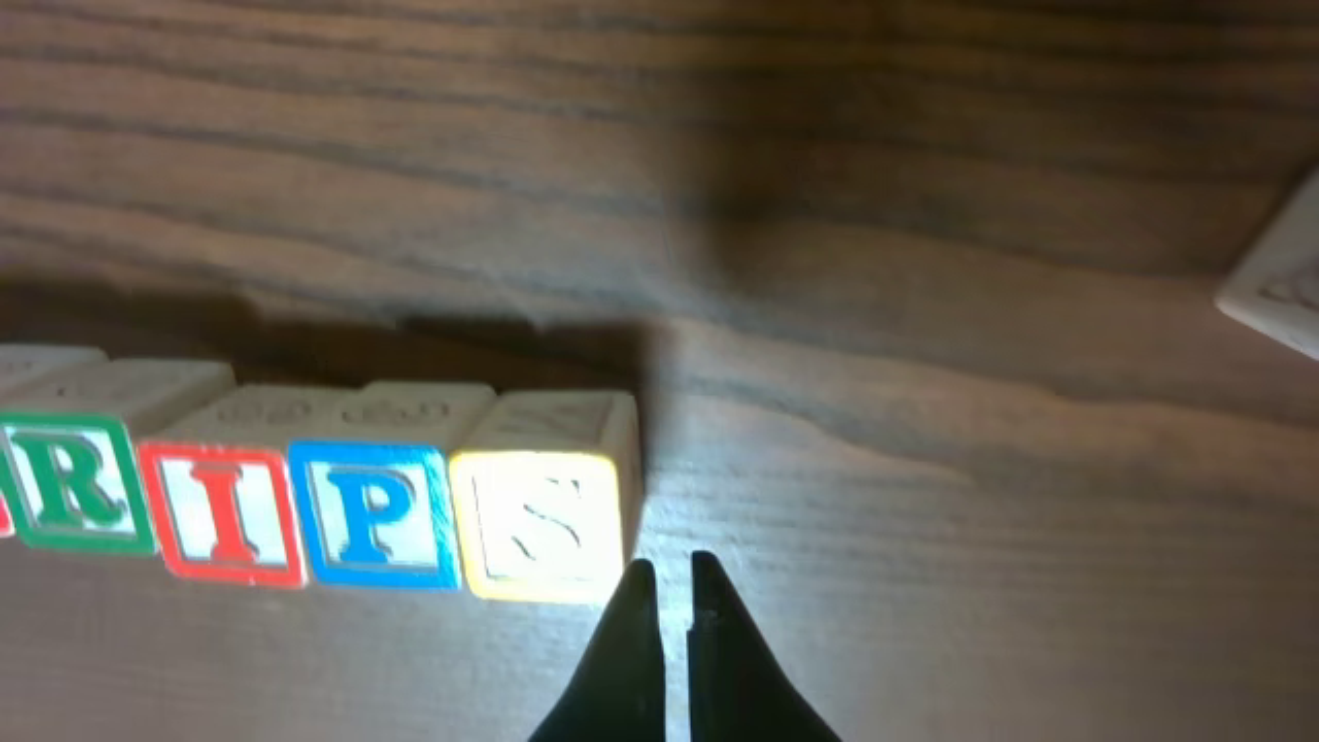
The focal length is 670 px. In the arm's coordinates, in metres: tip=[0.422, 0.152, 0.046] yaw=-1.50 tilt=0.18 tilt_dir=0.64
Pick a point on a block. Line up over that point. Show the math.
Block: at (547, 462)
Going straight down, the gripper lands at: (677, 460)
Offset right in the picture ≈ -0.020 m
Offset up in the picture ≈ 0.012 m
Picture right, in the arm's axes = (cos(yaw), sin(yaw)) = (cos(-1.50), sin(-1.50)) = (0.071, -0.997)
Picture up, in the arm's axes = (-sin(yaw), cos(yaw)) = (0.997, 0.071)
Move = offset right × picture right + offset up × picture up = -0.020 × (0.071, -0.997) + 0.012 × (0.997, 0.071) = (0.011, 0.021) m
Goal = tip + move = (0.422, 0.152) + (0.011, 0.021) = (0.433, 0.173) m
Length of the move = √(0.011² + 0.021²) = 0.024 m
Already lined up (within 0.02 m)? 0.024 ≥ 0.02, so no
